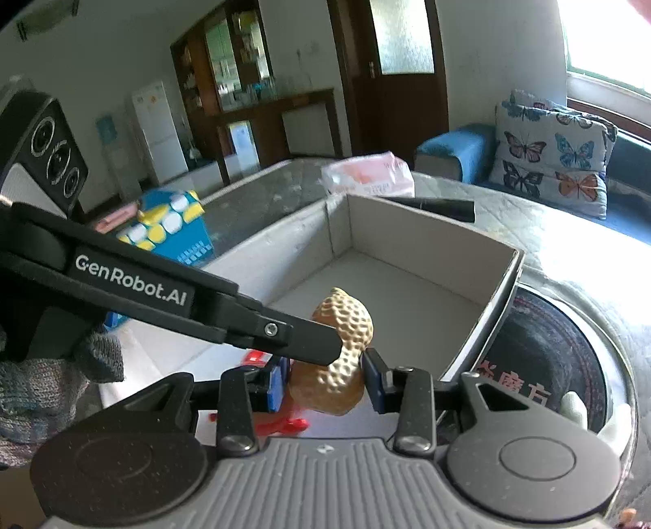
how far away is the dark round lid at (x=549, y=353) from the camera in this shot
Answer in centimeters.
It's roughly 19.8cm from the lens.
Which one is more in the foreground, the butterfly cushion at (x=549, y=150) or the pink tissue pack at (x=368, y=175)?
The pink tissue pack is in front.
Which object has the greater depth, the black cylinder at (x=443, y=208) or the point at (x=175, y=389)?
My answer is the black cylinder at (x=443, y=208).
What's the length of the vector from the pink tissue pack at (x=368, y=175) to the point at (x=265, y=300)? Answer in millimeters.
About 232mm apart.
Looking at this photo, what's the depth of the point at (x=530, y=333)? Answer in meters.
Its depth is about 0.218m.
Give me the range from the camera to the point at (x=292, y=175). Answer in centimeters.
It's about 61.8cm away.
